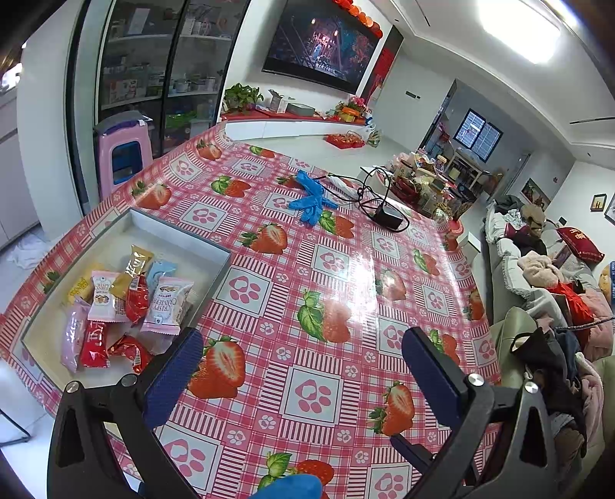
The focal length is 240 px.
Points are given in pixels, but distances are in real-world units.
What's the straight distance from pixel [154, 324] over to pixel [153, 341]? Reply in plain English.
I get 27 mm.
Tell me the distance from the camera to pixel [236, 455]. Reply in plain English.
Depth: 180 mm.
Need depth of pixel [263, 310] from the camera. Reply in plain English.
317 mm, roughly.
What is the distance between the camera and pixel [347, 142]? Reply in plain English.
Looks like 2756 mm.
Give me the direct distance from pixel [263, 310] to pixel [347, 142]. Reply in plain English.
About 3000 mm.
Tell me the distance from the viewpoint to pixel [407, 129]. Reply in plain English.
Its depth is about 4103 mm.
